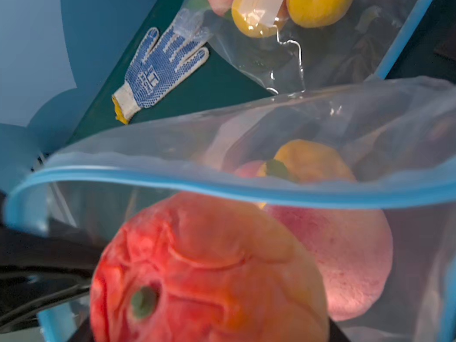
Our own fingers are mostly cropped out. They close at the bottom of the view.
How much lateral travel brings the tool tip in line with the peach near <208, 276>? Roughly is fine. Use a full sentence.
To be in line with the peach near <208, 276>, the fingertips should slide 2 mm right.
